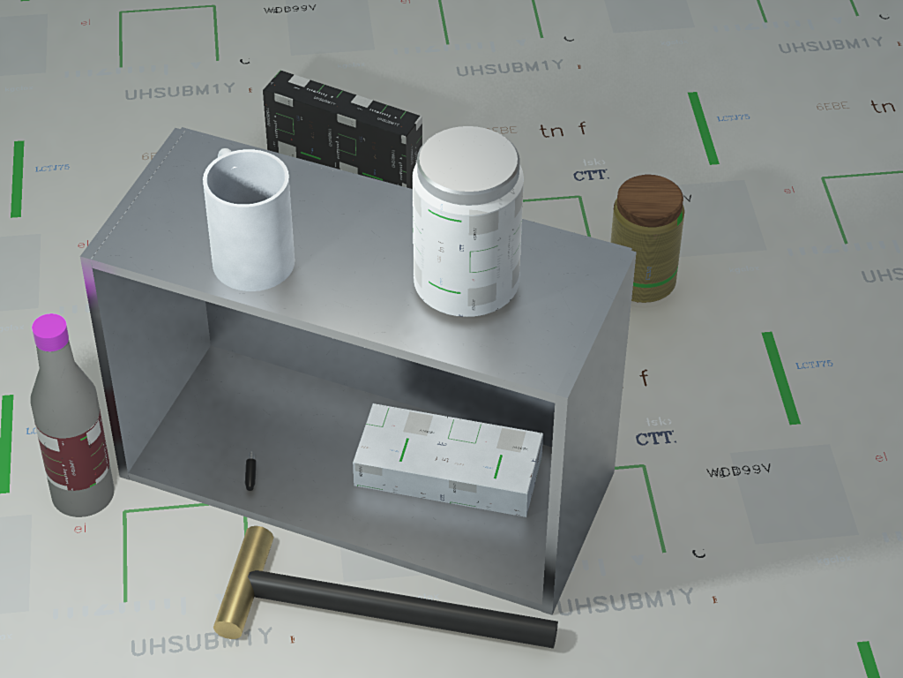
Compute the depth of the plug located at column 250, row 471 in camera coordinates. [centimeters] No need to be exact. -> 192
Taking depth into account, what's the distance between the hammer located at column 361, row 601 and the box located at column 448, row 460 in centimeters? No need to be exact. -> 17
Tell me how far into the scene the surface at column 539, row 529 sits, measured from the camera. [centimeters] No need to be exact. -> 189
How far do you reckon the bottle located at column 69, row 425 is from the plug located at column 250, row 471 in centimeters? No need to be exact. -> 19
